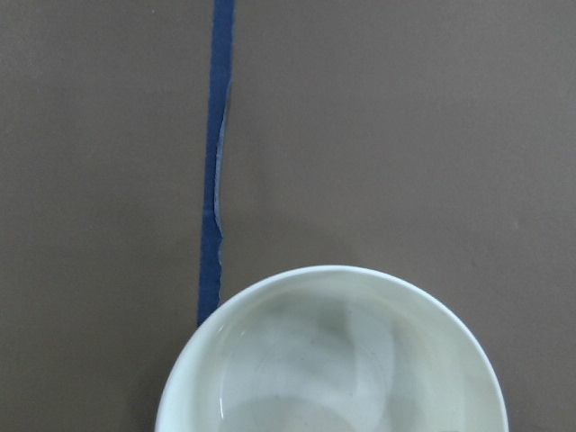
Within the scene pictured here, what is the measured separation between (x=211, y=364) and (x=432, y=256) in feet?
0.357

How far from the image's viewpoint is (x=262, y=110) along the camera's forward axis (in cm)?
19.3

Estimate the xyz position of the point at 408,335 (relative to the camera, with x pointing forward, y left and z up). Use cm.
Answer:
(17.9, -5.1, -5.0)

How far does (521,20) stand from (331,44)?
9.3 centimetres

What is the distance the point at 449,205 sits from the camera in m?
0.195

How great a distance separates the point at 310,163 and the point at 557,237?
0.122 metres

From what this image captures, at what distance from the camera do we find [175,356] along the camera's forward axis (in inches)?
7.37

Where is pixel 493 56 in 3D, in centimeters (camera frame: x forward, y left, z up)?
(19.9, -9.8, 7.7)

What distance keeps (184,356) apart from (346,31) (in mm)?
160

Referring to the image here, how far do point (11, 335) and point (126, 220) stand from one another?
0.071 m

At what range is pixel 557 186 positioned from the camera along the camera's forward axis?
0.198 m

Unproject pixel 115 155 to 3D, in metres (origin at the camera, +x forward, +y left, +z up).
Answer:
(0.189, 0.078, 0.029)

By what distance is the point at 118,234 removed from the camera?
0.188m

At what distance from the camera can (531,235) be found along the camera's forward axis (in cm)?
19.6

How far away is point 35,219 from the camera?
0.187 meters

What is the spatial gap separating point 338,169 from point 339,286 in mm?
54

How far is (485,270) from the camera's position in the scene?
19.5 centimetres

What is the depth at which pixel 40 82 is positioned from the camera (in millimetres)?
189
